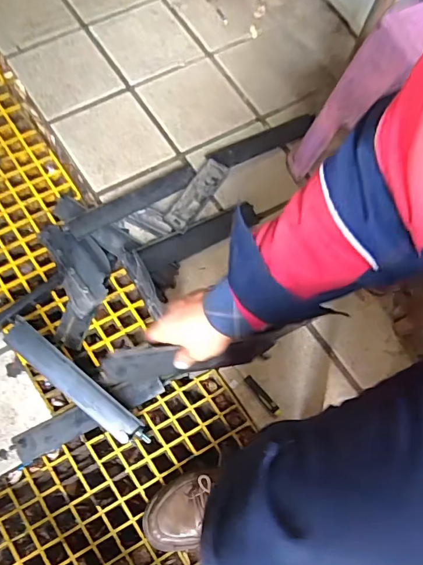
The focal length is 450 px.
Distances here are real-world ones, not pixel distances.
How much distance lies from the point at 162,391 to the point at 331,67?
3.027 feet

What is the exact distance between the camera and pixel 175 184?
1.007m

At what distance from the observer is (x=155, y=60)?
124.9 centimetres

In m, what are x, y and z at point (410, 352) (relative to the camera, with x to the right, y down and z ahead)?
(0.368, 0.162, 0.930)

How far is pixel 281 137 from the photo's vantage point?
1.176 meters

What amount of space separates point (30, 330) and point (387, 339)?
67.4 cm

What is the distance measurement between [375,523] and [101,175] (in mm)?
955

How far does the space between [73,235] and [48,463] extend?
1.464 feet

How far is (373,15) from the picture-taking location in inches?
43.33

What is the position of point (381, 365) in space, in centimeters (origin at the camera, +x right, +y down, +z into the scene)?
(31.4, 18.4, 91.2)

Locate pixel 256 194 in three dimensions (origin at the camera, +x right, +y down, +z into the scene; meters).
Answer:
(0.076, -0.150, 1.082)

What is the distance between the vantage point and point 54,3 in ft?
4.299

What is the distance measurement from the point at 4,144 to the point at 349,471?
3.420ft

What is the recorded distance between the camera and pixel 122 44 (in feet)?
4.102

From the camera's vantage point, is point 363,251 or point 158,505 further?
point 158,505

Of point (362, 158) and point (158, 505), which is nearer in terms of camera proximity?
point (362, 158)

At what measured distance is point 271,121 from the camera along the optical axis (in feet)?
3.939

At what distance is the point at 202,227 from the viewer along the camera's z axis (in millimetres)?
973

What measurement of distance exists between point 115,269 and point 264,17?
30.86 inches

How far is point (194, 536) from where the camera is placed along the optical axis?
61.2cm
